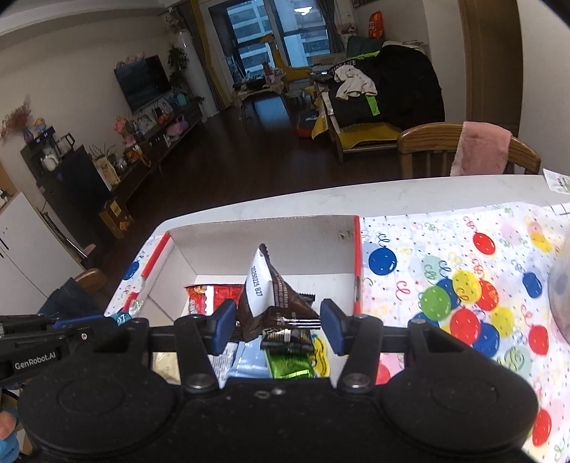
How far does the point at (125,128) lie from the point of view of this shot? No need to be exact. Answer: 262 centimetres
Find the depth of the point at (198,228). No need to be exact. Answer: 37 centimetres
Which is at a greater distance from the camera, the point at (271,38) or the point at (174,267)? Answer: the point at (271,38)
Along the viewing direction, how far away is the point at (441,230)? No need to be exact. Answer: 37 centimetres
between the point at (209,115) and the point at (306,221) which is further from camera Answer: the point at (209,115)
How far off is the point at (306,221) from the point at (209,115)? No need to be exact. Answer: 461 centimetres
